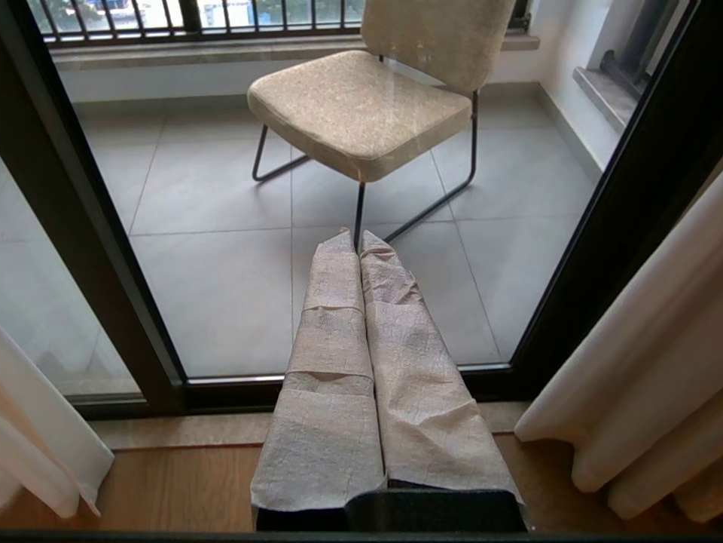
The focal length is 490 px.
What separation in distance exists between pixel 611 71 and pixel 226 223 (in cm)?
121.6

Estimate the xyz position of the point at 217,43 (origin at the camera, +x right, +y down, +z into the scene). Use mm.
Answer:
(-491, -774, 1663)

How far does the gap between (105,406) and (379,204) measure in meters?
0.961

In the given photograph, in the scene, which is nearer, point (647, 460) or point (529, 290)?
point (647, 460)

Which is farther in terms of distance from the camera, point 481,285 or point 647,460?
point 481,285

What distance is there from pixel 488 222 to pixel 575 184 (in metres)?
0.329

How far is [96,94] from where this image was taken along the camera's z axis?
170.8cm

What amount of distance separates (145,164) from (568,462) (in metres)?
1.554

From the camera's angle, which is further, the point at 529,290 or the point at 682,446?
the point at 529,290

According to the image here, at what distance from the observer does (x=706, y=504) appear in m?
0.984

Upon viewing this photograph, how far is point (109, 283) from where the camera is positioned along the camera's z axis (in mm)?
792

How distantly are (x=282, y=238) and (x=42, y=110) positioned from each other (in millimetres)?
904

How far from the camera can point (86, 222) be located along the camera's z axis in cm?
69.9

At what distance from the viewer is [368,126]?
128.0 cm

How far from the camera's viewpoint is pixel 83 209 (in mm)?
683

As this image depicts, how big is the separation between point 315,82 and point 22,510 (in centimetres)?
128.0

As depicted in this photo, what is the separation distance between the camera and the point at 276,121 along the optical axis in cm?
134.1

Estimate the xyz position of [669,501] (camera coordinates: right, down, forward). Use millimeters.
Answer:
(635, 477, 1071)

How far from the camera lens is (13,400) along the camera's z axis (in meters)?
0.699

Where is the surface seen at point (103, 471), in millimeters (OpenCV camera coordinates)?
(-560, 436, 1014)

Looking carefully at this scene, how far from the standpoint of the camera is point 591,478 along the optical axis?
3.363ft
